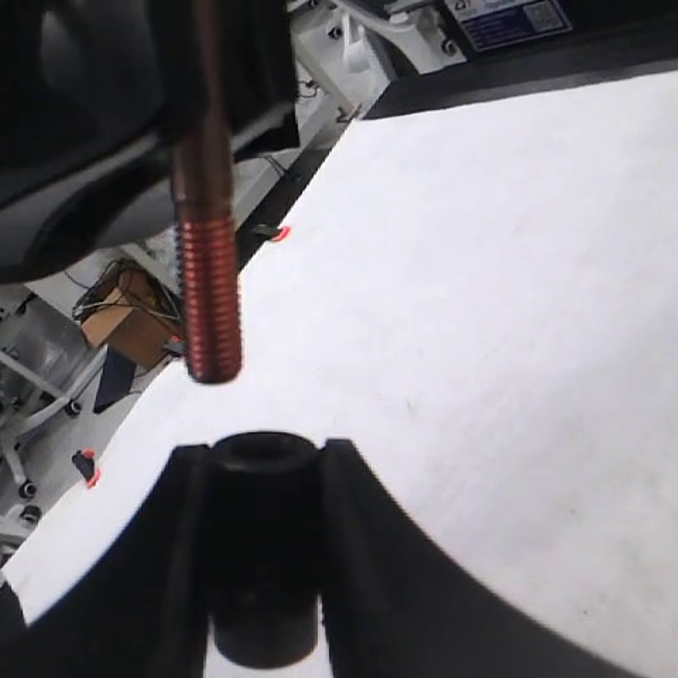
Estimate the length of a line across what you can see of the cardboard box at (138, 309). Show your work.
Actual size ≈ 24.7 cm
Endpoints: (120, 353), (150, 283)
Apparent size = √((150 − 120)² + (353 − 283)²) = 76 px
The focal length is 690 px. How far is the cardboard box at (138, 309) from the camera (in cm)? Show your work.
Distance = focal length × actual size / apparent size = 690 × 24.7 / 76 = 224.2 cm
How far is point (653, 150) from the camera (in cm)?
42.3
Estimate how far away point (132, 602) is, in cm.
7.9
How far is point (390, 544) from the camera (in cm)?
8.8
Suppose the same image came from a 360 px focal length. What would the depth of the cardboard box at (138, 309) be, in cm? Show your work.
Distance = focal length × actual size / apparent size = 360 × 24.7 / 76 = 117.0 cm
